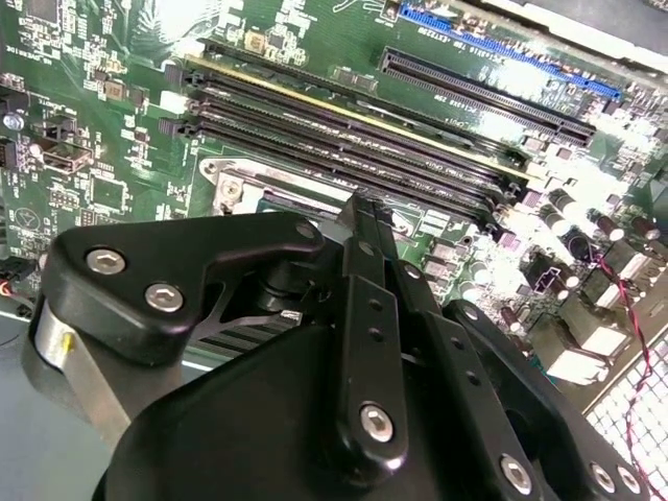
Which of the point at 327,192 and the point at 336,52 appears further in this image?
the point at 327,192

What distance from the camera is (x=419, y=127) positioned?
174 mm

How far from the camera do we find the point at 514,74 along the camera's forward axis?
0.531 feet

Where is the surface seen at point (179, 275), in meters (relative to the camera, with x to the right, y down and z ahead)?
(-0.029, 0.005, 0.077)

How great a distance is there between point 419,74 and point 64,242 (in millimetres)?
135

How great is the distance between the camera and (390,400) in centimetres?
6.8

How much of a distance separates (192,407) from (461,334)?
61 millimetres

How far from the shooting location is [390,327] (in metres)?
0.086

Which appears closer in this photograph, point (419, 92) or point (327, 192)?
point (419, 92)

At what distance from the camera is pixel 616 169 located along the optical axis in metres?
0.180

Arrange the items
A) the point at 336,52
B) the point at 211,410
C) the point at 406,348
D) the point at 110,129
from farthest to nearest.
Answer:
the point at 110,129 > the point at 336,52 > the point at 406,348 > the point at 211,410

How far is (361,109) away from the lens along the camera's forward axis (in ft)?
0.558

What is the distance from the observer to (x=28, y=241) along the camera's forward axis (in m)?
0.214

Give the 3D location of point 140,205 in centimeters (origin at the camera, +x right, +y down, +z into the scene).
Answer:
(-9.3, -2.1, 20.0)

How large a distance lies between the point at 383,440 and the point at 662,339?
0.180 m

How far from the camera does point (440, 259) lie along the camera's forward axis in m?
0.200

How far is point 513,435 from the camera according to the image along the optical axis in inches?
2.84

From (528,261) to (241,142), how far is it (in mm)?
149

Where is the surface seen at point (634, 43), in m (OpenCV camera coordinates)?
(0.070, -0.047, 0.095)

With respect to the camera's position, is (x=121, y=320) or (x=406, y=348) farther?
(x=406, y=348)

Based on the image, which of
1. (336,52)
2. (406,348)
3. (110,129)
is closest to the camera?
(406,348)

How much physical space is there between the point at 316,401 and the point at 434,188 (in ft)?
0.438
